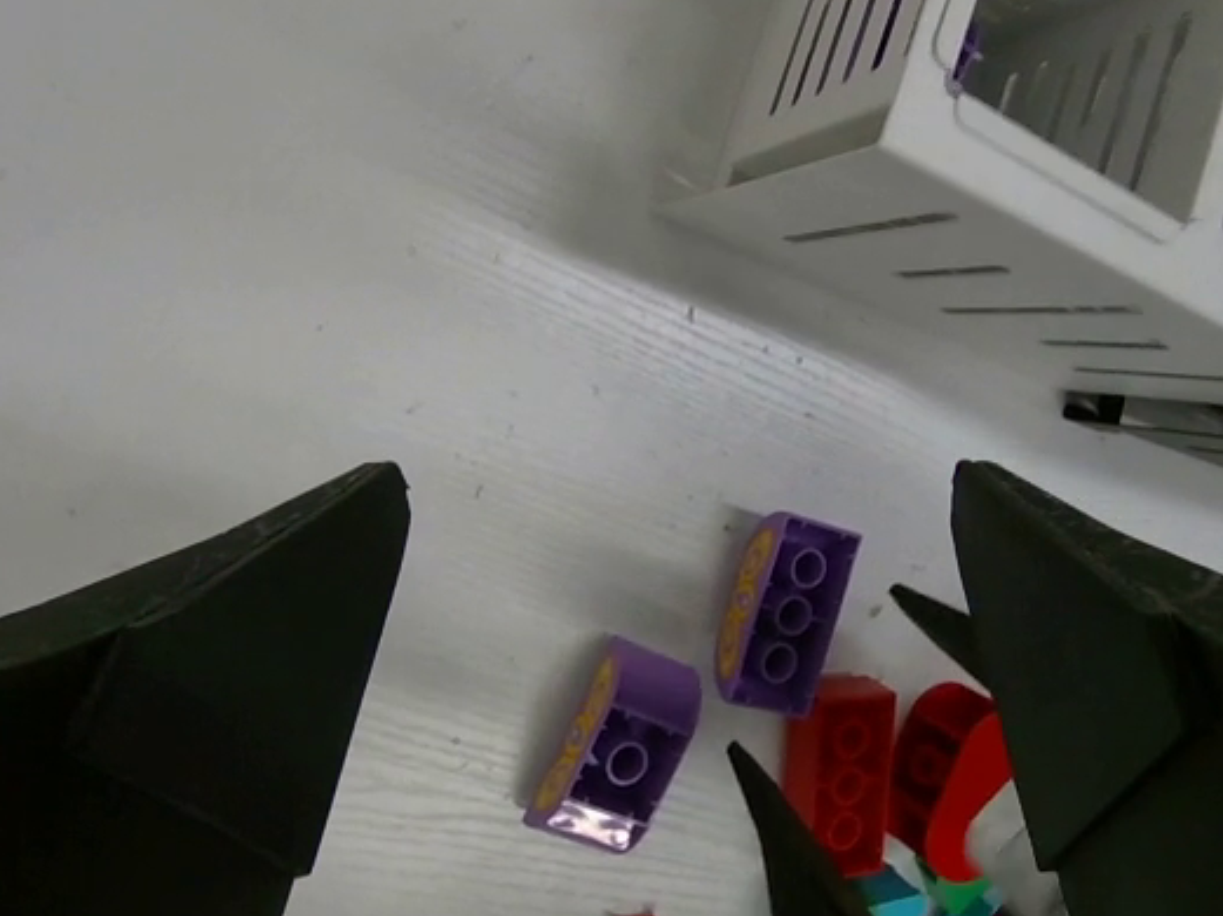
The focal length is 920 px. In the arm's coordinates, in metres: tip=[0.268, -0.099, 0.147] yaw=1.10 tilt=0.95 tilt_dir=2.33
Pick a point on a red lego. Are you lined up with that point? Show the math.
Red lego: pixel (839, 745)
Spot straight below the gripper: (491, 431)
Error right in the image ≈ 0.111 m
Error up in the image ≈ -0.110 m
Image right, in the arm's axes = (cos(yaw), sin(yaw)) = (cos(1.10), sin(1.10)) = (0.454, 0.891)
Image up, in the arm's axes = (-sin(yaw), cos(yaw)) = (-0.891, 0.454)
Move = error right × image right + error up × image up = 0.111 × (0.454, 0.891) + (-0.110) × (-0.891, 0.454) = (0.148, 0.049) m
Target = tip + move = (0.268, -0.099) + (0.148, 0.049) = (0.416, -0.050) m
Distance to move = √(0.148² + 0.049²) = 0.156 m
Lined up (within 0.02 m)? 0.156 ≥ 0.02, so no
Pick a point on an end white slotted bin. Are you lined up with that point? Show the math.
End white slotted bin: pixel (1167, 191)
Spot straight below the gripper: (491, 431)
Error right in the image ≈ 0.137 m
Error up in the image ≈ 0.061 m
Image right, in the arm's axes = (cos(yaw), sin(yaw)) = (cos(1.10), sin(1.10)) = (0.454, 0.891)
Image up, in the arm's axes = (-sin(yaw), cos(yaw)) = (-0.891, 0.454)
Move = error right × image right + error up × image up = 0.137 × (0.454, 0.891) + 0.061 × (-0.891, 0.454) = (0.008, 0.150) m
Target = tip + move = (0.268, -0.099) + (0.008, 0.150) = (0.276, 0.051) m
Distance to move = √(0.008² + 0.150²) = 0.150 m
Lined up (within 0.02 m)? 0.150 ≥ 0.02, so no
